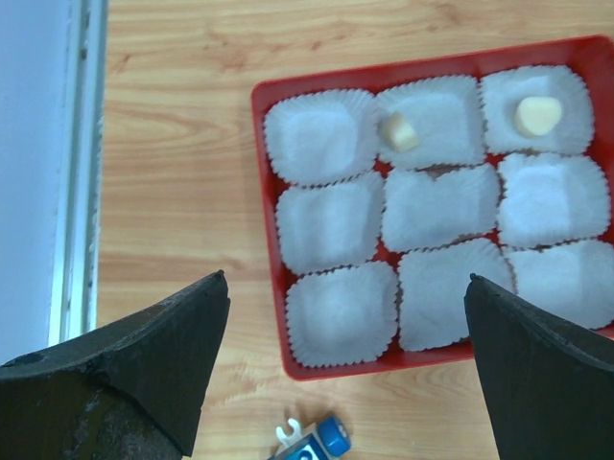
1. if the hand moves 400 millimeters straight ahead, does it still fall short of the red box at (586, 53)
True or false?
false
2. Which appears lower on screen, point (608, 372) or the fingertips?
point (608, 372)
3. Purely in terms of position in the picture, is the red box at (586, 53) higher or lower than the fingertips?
higher
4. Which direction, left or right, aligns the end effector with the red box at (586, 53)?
right
